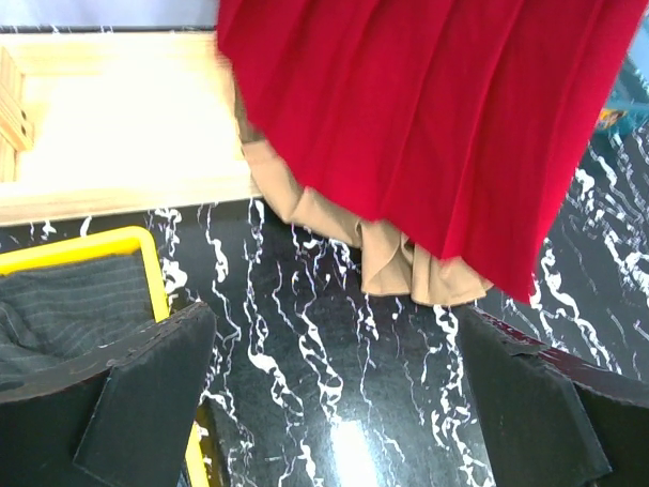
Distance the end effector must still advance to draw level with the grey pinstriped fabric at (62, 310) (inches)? The grey pinstriped fabric at (62, 310) lies ahead of the gripper tips, along the gripper axis, by 5.4 inches.
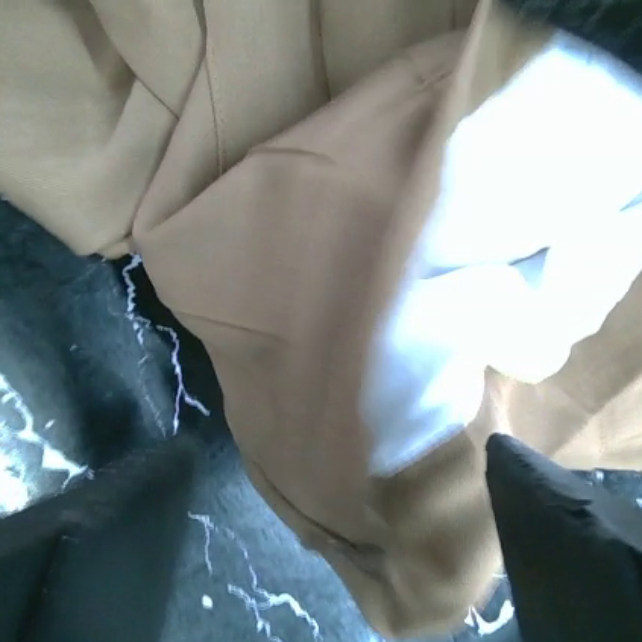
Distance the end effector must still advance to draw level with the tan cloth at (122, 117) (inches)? The tan cloth at (122, 117) lies ahead of the gripper tips, along the gripper axis, by 2.9 inches.
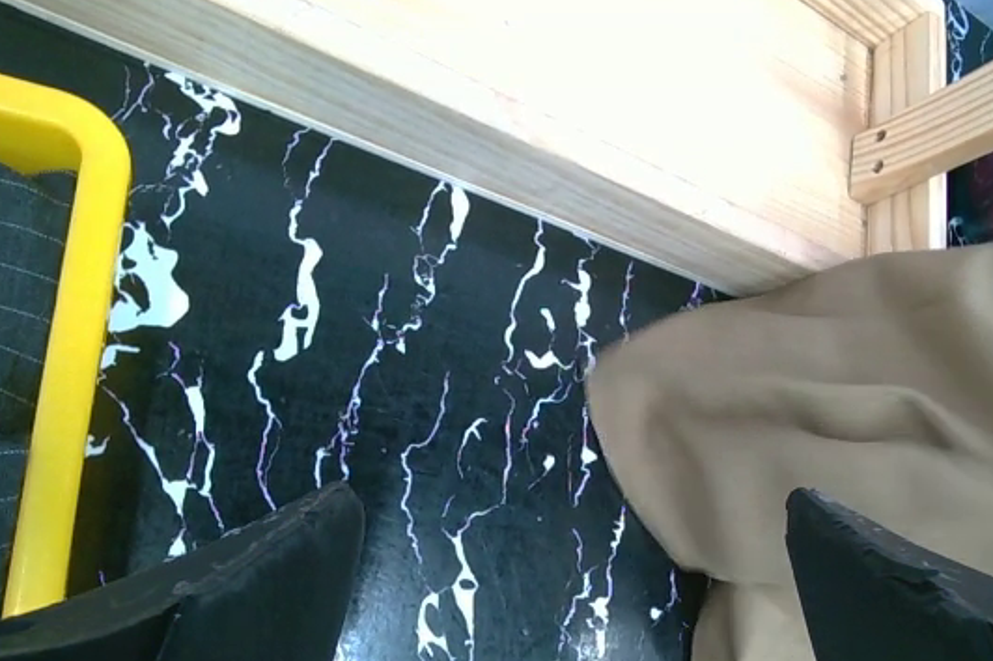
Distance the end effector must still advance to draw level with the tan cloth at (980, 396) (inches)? The tan cloth at (980, 396) lies ahead of the gripper tips, along the gripper axis, by 4.8 inches.
